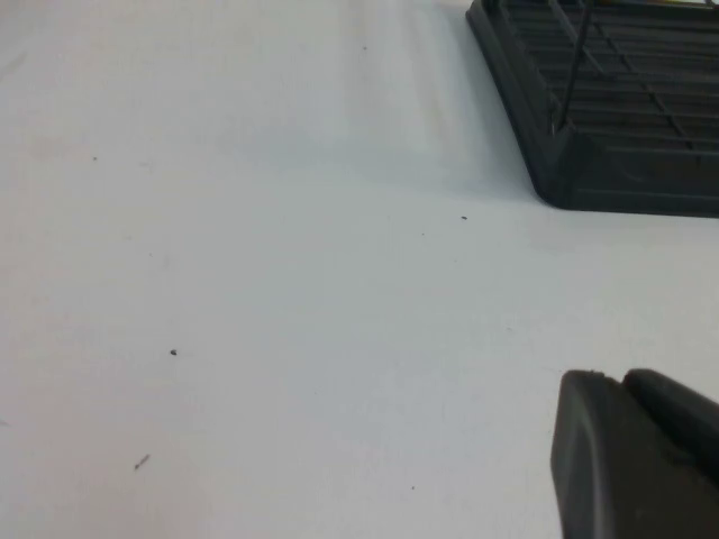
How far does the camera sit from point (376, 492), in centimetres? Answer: 24
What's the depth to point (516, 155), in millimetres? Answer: 426
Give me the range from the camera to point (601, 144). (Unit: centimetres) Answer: 36
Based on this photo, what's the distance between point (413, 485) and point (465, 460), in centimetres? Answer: 2
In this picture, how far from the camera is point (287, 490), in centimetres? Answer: 24
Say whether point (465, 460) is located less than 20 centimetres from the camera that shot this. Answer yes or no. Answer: No
